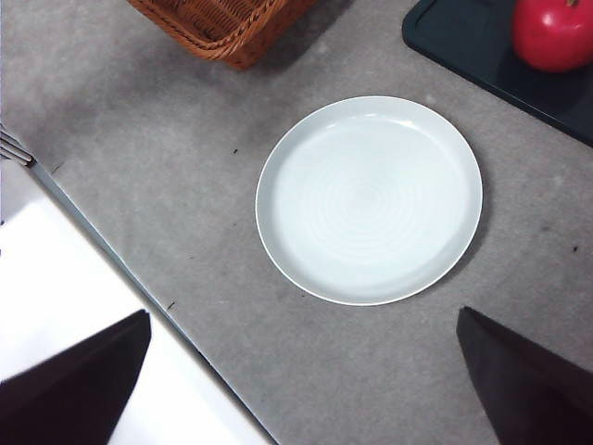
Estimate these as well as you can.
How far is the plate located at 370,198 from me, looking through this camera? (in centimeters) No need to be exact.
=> 36 centimeters.
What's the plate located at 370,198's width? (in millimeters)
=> 186 millimeters.
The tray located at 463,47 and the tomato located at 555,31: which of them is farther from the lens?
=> The tray.
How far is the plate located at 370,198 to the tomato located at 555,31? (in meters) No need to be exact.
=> 0.18 meters.
